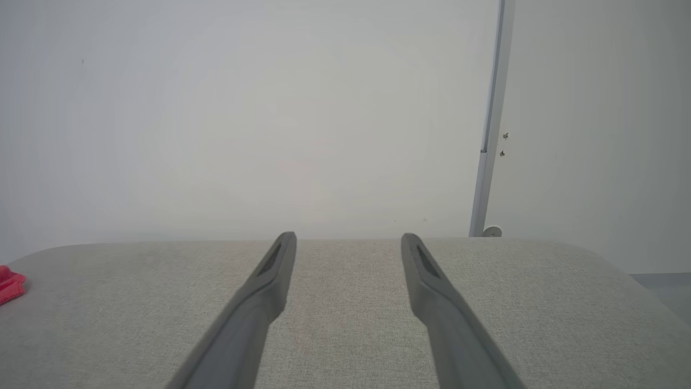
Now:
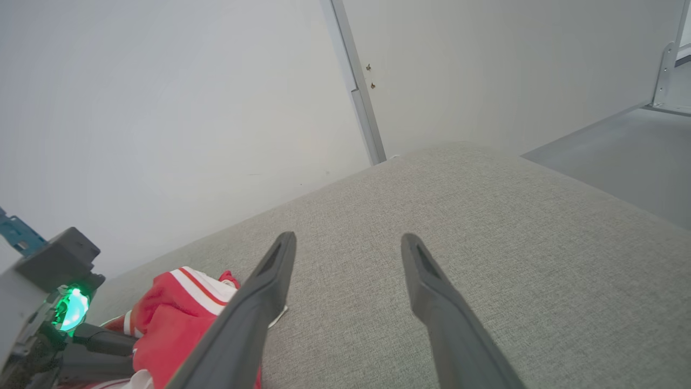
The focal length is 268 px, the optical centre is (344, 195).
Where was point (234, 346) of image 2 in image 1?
on the gripper
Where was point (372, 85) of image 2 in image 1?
[502, 153]
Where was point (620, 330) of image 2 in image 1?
out of view
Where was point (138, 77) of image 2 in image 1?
[301, 79]
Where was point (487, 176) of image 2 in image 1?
[631, 317]
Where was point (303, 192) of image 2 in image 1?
[392, 228]
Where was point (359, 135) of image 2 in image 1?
[470, 197]
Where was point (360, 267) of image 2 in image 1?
hidden
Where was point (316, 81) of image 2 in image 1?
[452, 133]
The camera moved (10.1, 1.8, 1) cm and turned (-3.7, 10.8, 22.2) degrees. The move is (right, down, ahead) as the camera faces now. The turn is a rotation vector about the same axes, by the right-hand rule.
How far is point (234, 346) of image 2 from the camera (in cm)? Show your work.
In image 1: it moves with the camera, so can't triangulate
Estimated depth ≈ 6.6 cm
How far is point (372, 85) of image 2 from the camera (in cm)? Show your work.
In image 1: (502, 153)
Lens distortion: small
With the camera's turn undone = (502, 153) rotated by (3.7, -10.8, -22.2) degrees = (415, 95)
Shift in x = 415 − 372 = 43 px
Pixels from centre = 415 − 344 = 71 px
Depth = (focal length × move right − pixels from centre × move ahead) ÷ shift = (268 × 10.1 − 71 × 1) ÷ 43 = (2706.8 − 71) ÷ 43 = 2635.8 ÷ 43 = 61.3 cm
